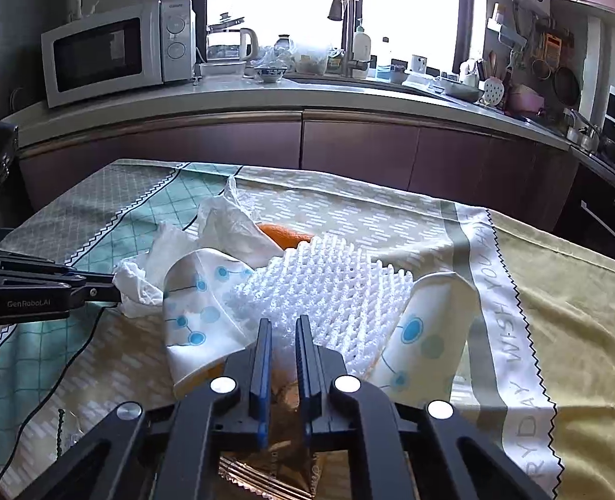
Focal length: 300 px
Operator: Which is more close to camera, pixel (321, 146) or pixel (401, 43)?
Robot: pixel (321, 146)
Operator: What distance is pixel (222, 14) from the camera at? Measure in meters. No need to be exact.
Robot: 0.82
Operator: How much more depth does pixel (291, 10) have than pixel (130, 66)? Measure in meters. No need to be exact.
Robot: 0.40
